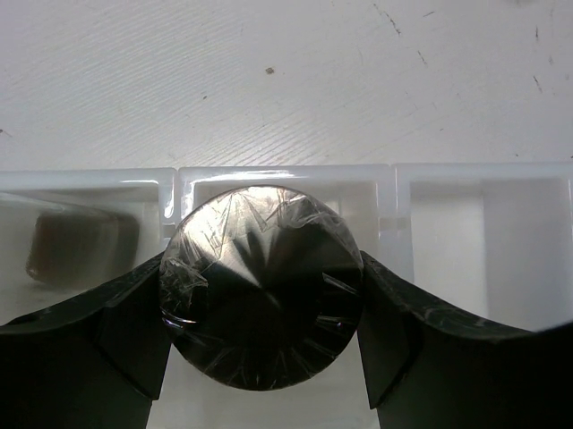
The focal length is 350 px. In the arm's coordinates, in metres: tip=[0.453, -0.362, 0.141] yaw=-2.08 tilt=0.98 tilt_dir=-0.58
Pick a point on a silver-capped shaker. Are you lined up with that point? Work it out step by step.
Silver-capped shaker: pixel (260, 285)
Where the gripper would land if lowered vertically: (267, 257)
Gap right in the image ~ -0.005 m
Gap up in the image ~ -0.007 m
Image right, in the arm's axes = (cos(yaw), sin(yaw)) = (cos(-2.08), sin(-2.08)) = (-0.487, -0.873)
Image up, in the arm's axes = (-sin(yaw), cos(yaw)) = (0.873, -0.487)
Move = gap right * image right + gap up * image up = -0.005 * (-0.487, -0.873) + (-0.007) * (0.873, -0.487) = (-0.004, 0.008) m
Goal = tip + move = (0.453, -0.362) + (-0.004, 0.008) = (0.449, -0.354) m
Length of the move = sqrt((-0.004)**2 + 0.008**2) = 0.009 m
Lined up (within 0.02 m)? 0.009 < 0.02, so yes
